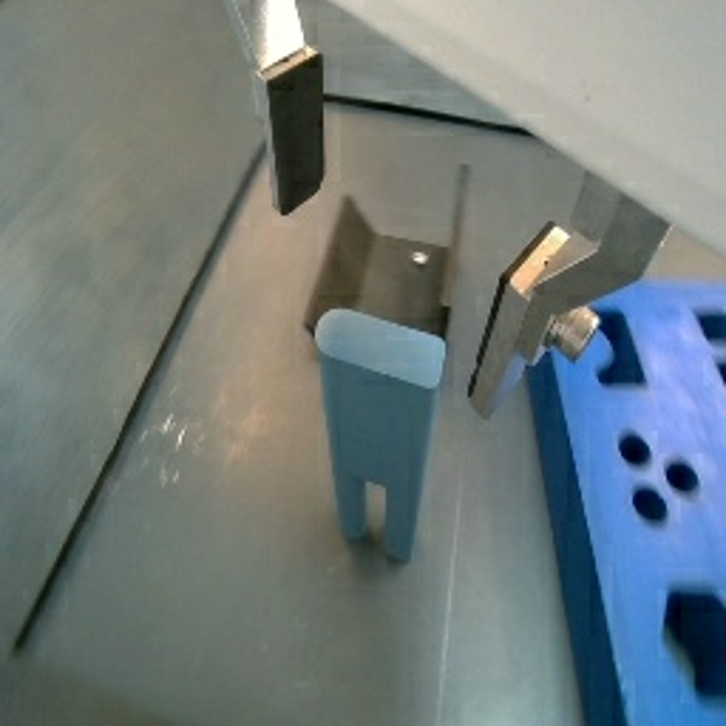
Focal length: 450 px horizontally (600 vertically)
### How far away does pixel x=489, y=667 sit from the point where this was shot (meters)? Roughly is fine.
0.26 m.

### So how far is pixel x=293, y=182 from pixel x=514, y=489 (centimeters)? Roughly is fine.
23 cm.

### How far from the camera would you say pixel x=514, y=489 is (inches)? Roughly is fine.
12 in.

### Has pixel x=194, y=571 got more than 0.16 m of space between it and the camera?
Yes.

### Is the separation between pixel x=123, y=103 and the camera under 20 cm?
No.

